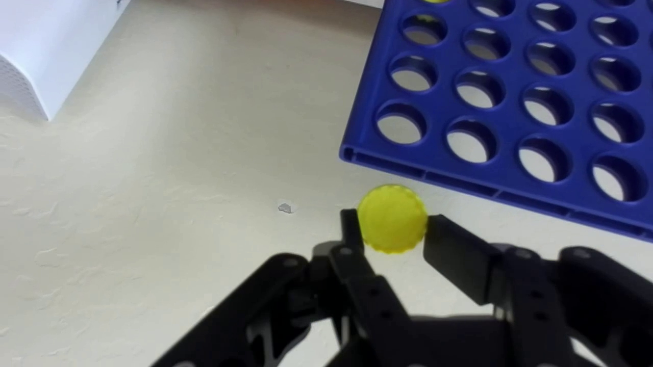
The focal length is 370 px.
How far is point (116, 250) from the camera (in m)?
0.329
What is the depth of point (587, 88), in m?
0.198
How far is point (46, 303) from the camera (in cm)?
30.8
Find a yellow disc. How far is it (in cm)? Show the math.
Position in the image: (391, 217)
Opposite edges: (386, 184), (400, 252)
Apparent size = √((400 - 386)² + (252 - 184)²) = 69 px
Physical size ≈ 3.0 cm
Distance = focal length × physical size / apparent size = 370 × 3.0 / 69 = 16.1 cm
